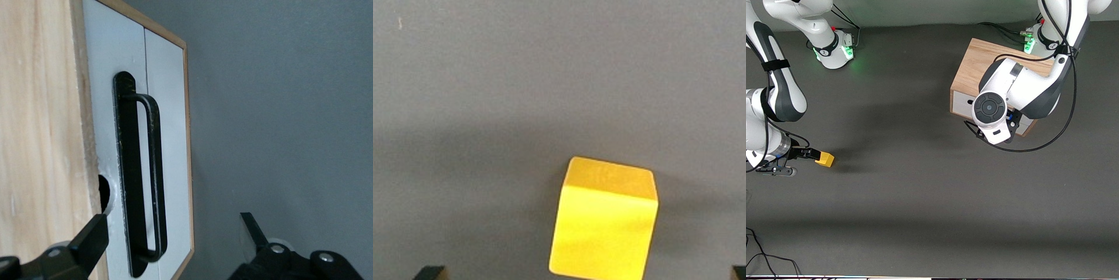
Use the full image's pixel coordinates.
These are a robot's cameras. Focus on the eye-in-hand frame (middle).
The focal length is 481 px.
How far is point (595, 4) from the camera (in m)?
0.273
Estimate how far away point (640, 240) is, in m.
0.245
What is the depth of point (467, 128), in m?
0.287
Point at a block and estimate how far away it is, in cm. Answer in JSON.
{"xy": [605, 221], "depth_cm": 24.2}
